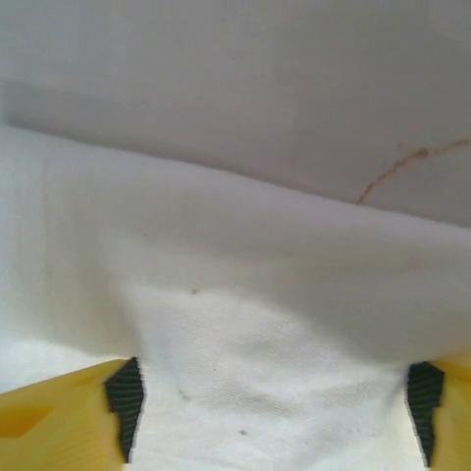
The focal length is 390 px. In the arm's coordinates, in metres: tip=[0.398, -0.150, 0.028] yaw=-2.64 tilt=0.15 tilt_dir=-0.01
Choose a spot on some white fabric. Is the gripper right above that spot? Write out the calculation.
White fabric: at (277, 309)
Where the gripper would land: (277, 357)
Gap right in the image ≈ 0.001 m
Gap up in the image ≈ 0.016 m
Image right, in the arm's axes = (cos(yaw), sin(yaw)) = (cos(-2.64), sin(-2.64)) = (-0.877, -0.481)
Image up, in the arm's axes = (-sin(yaw), cos(yaw)) = (0.481, -0.877)
Move = gap right × image right + gap up × image up = 0.001 × (-0.877, -0.481) + 0.016 × (0.481, -0.877) = (0.007, -0.015) m
New position = tip + move = (0.398, -0.150) + (0.007, -0.015) = (0.405, -0.165) m
Distance to move = √(0.007² + (-0.015)²) = 0.017 m
Lined up (within 0.02 m)? 0.017 < 0.02, so yes
